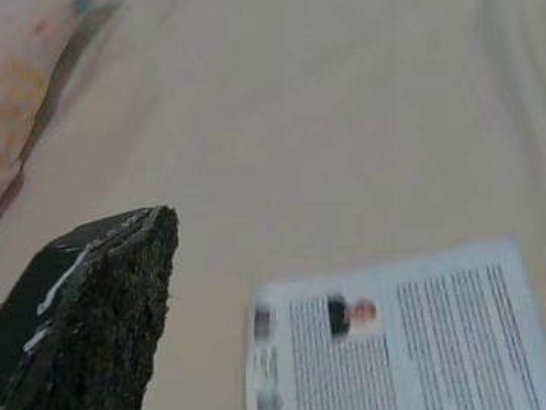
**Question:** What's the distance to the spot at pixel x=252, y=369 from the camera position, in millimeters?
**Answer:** 430 mm

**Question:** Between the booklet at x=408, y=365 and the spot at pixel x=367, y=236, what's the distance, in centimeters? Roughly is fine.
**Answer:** 12 cm

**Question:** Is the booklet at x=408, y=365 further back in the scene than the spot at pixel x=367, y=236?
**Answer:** no

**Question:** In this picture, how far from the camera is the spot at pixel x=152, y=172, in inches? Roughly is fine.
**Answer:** 23 in

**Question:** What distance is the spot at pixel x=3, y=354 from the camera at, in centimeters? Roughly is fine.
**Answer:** 7 cm

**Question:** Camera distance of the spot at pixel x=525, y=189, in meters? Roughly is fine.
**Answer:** 0.50 m

